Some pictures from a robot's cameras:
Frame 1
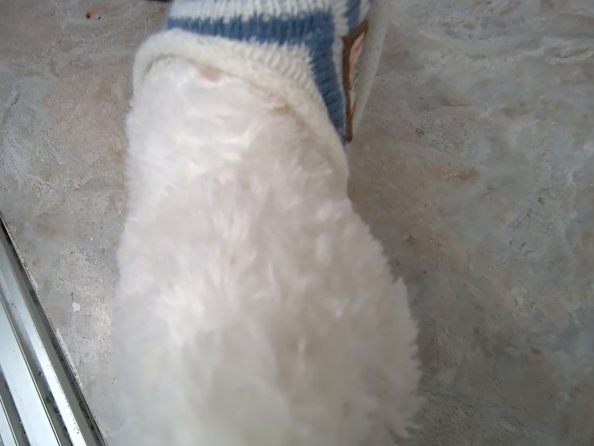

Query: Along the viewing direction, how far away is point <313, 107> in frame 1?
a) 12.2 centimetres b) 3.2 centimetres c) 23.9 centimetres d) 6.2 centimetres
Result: a)
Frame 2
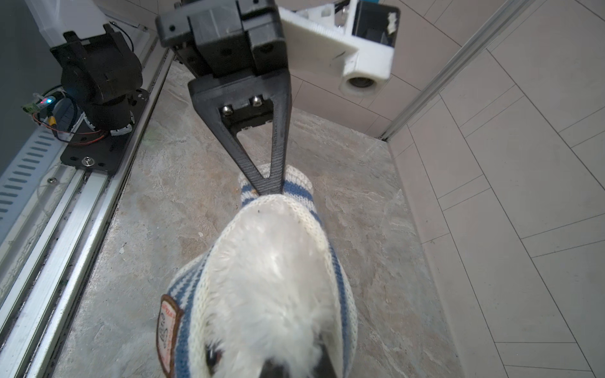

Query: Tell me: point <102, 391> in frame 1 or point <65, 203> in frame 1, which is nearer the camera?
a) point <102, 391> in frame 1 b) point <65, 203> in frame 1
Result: a)
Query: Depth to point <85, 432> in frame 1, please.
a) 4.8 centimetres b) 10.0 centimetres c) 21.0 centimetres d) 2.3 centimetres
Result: c)
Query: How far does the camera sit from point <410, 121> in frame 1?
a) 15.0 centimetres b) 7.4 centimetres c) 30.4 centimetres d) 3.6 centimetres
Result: c)
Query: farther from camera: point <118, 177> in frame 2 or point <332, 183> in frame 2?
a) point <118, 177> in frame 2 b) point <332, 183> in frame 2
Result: b)
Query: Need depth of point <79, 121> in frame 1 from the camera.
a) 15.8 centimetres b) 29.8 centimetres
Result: b)
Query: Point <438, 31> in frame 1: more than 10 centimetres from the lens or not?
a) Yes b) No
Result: a)
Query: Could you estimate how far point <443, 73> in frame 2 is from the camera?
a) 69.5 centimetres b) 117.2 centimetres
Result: a)
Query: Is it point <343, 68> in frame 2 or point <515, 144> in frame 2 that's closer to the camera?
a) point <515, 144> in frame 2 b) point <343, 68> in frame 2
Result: b)
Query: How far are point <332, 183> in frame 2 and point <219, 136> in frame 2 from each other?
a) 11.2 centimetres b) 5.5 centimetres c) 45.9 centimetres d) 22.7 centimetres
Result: c)
